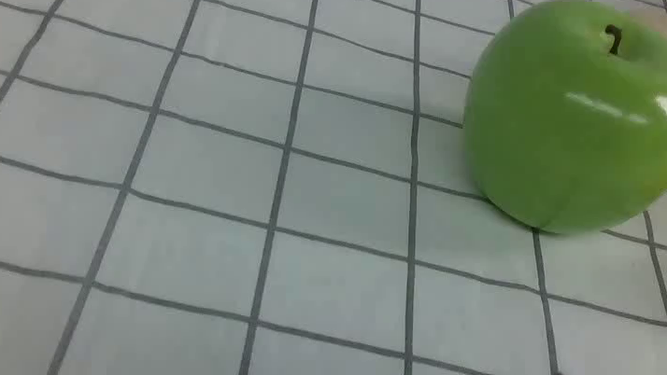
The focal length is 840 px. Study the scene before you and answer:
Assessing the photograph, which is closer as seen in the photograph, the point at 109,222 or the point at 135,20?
the point at 109,222

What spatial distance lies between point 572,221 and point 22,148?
0.18m

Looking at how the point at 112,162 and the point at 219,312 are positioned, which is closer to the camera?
the point at 219,312

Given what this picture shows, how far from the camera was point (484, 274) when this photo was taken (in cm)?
28.6

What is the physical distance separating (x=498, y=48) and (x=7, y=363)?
0.18 m

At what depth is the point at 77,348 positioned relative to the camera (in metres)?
0.23

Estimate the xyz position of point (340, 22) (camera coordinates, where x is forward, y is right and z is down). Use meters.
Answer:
(0.375, 0.003, -0.072)

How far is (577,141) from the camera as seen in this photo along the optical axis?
27.2 cm

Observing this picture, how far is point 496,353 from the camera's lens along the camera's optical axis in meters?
0.26

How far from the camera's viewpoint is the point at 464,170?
32.4cm

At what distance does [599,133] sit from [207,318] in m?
0.14

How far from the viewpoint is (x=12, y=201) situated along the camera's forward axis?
0.26m

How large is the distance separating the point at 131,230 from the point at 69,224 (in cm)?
1.8

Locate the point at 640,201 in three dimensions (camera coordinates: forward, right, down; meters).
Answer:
(0.285, 0.103, 0.005)

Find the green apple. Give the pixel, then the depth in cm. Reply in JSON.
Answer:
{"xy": [579, 122], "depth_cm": 27.0}

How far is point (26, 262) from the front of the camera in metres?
0.24

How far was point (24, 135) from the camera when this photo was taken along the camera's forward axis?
276 mm

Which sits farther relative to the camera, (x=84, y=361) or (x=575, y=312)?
(x=575, y=312)
